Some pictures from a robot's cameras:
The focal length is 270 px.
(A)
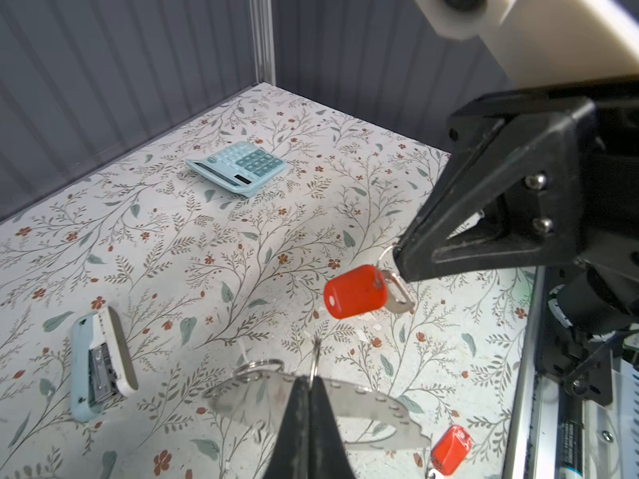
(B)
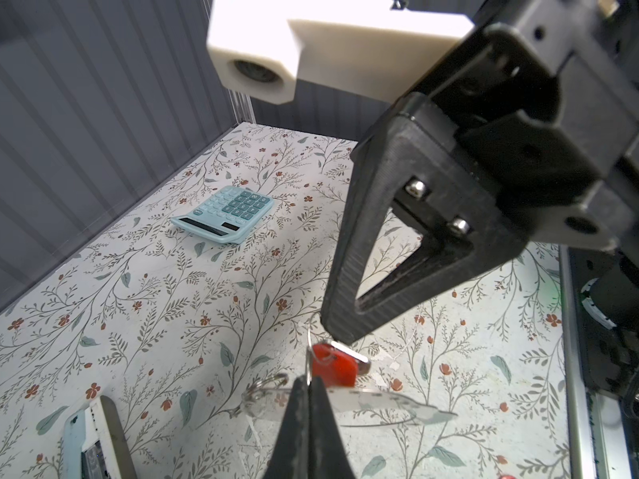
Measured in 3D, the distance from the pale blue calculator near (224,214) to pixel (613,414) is 52 cm.
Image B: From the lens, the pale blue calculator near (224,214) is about 46 cm away.
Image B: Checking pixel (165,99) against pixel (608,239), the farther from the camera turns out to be pixel (165,99).
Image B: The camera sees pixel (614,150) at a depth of 7 cm.
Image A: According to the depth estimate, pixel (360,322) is 35 cm from the camera.
